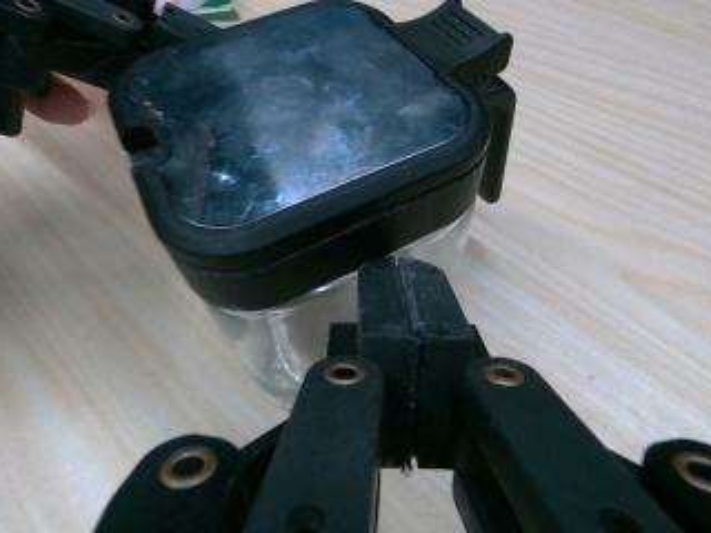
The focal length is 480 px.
<question>What's the distance to point (698, 156) from the camera position? [centimetres]</question>
<answer>The camera sees point (698, 156) at a depth of 21.2 cm.</answer>
<question>Is it the case that point (463, 161) lies farther from the camera than point (154, 403)? (yes/no)</question>
<answer>No</answer>
<question>What's the depth of point (401, 447) in this frame? [centimetres]</question>
<answer>In camera coordinates, point (401, 447) has a depth of 7.9 cm.</answer>
<question>Determine whether point (676, 300) is located at a distance greater than 9 cm from the camera. (yes/no)</question>
<answer>Yes</answer>
